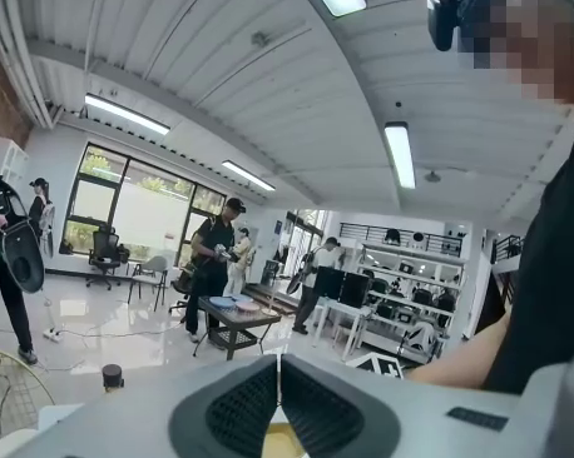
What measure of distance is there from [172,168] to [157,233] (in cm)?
149.4

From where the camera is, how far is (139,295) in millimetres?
2485

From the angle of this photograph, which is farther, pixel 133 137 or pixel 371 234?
pixel 371 234

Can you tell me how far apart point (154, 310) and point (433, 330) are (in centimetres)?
397.2

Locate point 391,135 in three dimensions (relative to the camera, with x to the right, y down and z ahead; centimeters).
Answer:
(92.3, -85.6, 154.6)

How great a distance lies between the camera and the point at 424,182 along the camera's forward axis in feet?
8.515

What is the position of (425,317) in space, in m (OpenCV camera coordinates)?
(2.250, 1.320, 2.444)

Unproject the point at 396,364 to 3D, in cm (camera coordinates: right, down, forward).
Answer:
(18.2, 21.1, 23.3)

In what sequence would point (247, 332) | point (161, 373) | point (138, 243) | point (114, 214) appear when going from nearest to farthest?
point (161, 373)
point (247, 332)
point (114, 214)
point (138, 243)

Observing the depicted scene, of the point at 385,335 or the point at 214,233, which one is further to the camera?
the point at 385,335

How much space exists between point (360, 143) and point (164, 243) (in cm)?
382.7

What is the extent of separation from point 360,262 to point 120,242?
193.16 inches

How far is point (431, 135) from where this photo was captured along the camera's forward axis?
173.9 cm

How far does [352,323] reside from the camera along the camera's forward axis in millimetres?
2850

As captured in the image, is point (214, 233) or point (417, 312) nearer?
point (214, 233)

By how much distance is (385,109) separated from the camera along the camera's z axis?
1668 millimetres

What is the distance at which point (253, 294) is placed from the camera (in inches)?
177.91

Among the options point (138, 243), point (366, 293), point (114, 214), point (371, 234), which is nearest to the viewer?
point (366, 293)

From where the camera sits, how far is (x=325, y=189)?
4080 mm

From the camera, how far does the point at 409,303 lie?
262.9cm

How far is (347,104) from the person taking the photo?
1.776 meters

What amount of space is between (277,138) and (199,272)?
2089 mm

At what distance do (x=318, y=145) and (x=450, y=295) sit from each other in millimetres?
3119
